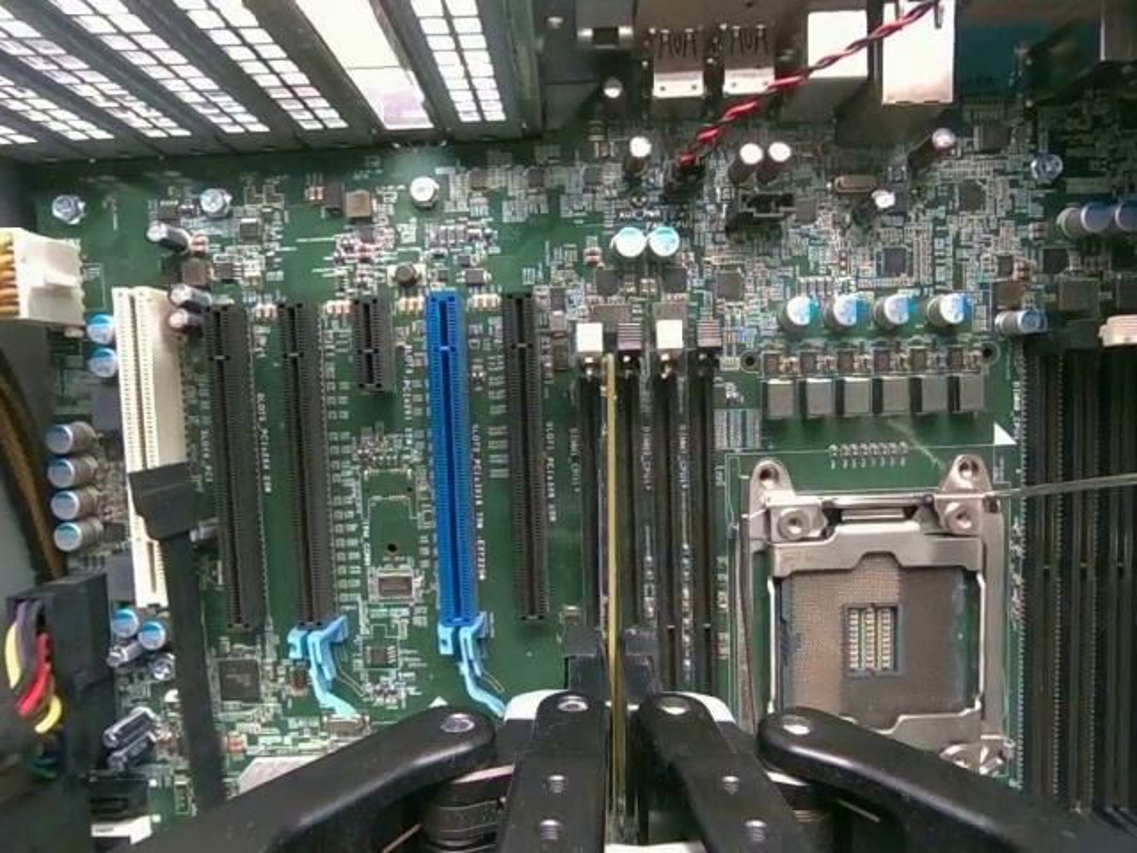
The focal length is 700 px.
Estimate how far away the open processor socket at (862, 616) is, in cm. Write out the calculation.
Real size ~ 6.7 cm
Opposite edges: (770, 620), (1005, 612)
Size in the image = sqrt((1005 - 770)**2 + (620 - 612)**2) = 235 px
Depth = focal length * real size / size in the image = 700 * 6.7 / 235 = 20.0 cm
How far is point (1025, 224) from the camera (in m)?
0.19
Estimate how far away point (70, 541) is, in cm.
19.3
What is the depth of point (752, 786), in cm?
8.3
